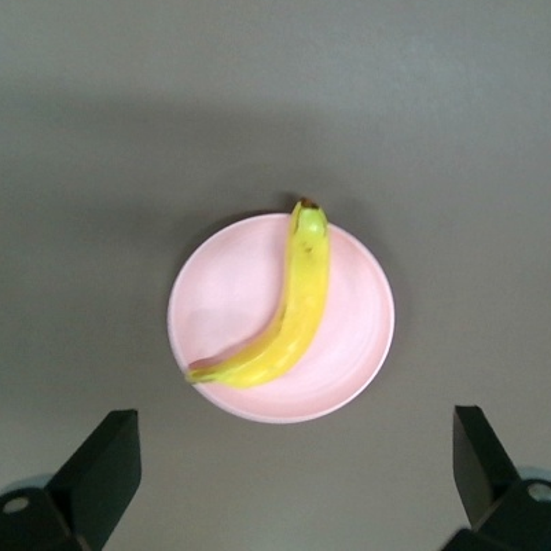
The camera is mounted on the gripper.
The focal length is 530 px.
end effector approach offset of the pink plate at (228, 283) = 30.8 cm
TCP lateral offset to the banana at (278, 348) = left 3.3 cm
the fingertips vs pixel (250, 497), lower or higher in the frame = higher
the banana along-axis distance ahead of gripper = 28.7 cm
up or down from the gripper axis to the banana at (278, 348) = down
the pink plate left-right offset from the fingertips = left 7.8 cm
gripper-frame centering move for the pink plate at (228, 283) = left 7.8 cm and down 3.0 cm
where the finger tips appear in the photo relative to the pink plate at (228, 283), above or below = below
